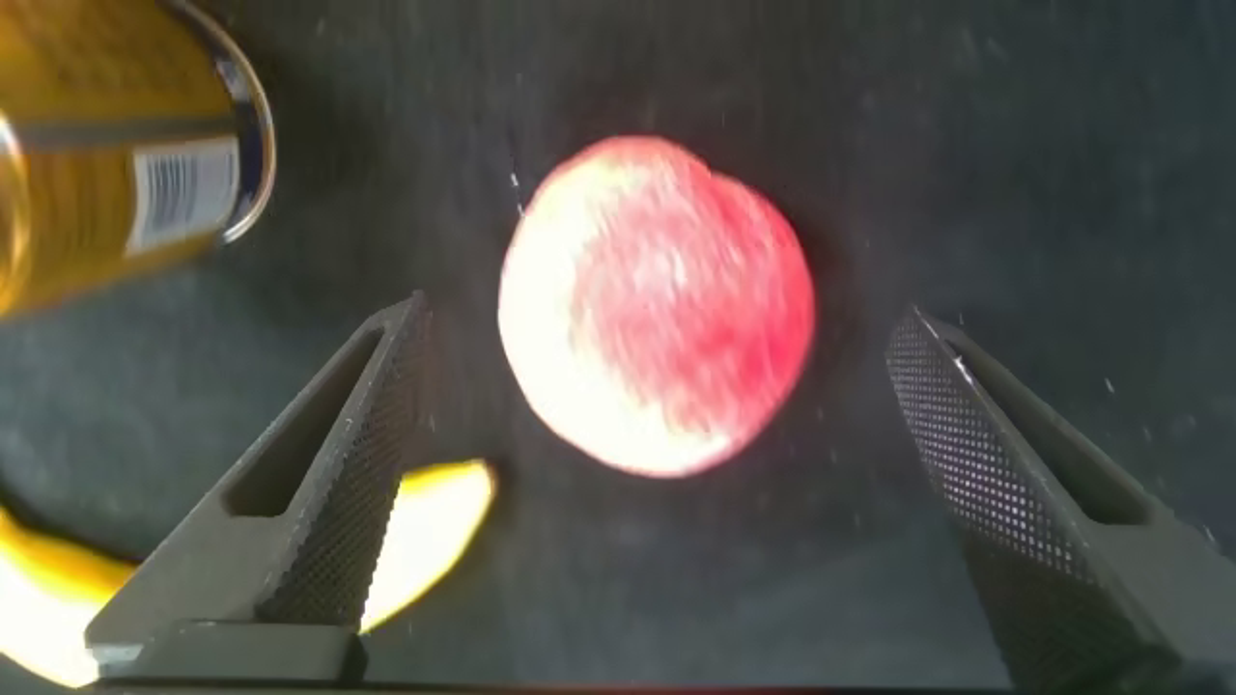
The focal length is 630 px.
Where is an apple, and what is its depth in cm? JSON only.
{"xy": [659, 296], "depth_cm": 10.5}
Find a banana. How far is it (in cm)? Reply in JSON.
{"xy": [62, 580], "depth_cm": 20.6}
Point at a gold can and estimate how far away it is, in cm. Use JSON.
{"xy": [136, 107], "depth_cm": 12.1}
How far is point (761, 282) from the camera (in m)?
0.107
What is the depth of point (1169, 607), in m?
0.067
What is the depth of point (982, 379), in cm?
10.2
